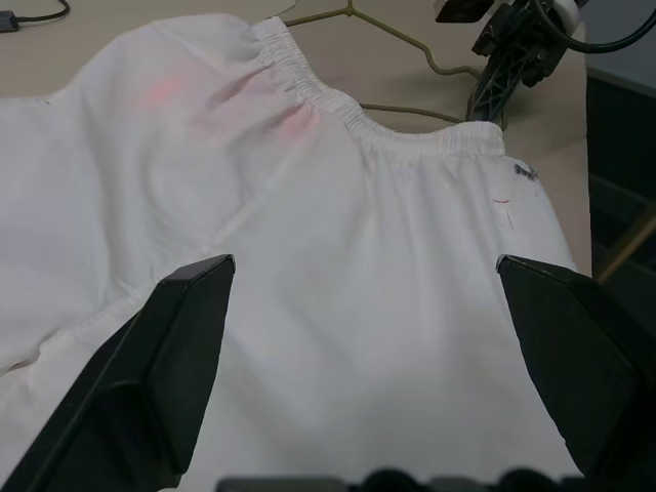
How far do you reckon the spot at (x=361, y=283) is from the spot at (x=345, y=250)? I need it in cm. Number only. -> 2.5
What depth would a depth sensor at the camera report for the spot at (x=533, y=251)? I need it in cm. Number only. -> 22.2
What depth does the camera see the spot at (x=159, y=86) at? I need it in cm. Number only. -> 33.0
What's the range from the camera to the spot at (x=90, y=222)? I need it in cm. Number only. -> 22.9
Camera distance of the spot at (x=361, y=283)? I need it in cm. Number only. -> 22.4
Distance of the spot at (x=345, y=250) from the lens? I need it in cm. Number only. -> 23.9
